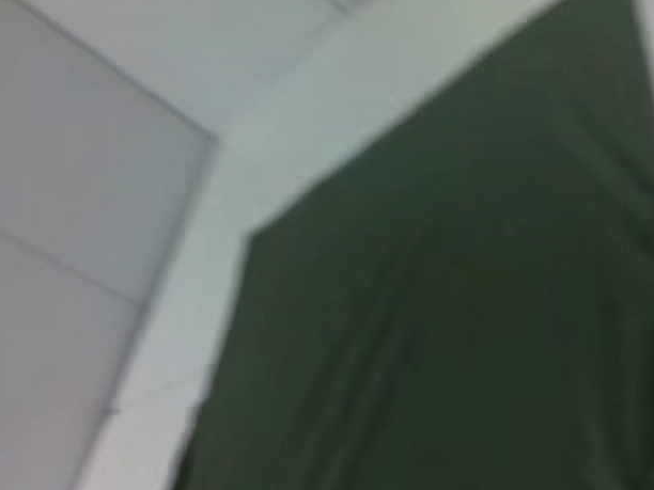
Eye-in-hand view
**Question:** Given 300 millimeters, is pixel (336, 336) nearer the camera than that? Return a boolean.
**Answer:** false

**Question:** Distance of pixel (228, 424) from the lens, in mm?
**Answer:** 615 millimeters

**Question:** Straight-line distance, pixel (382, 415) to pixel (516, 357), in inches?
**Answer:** 4.4 inches

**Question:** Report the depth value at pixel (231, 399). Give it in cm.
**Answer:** 63.7 centimeters

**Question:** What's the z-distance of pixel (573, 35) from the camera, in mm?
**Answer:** 497 millimeters

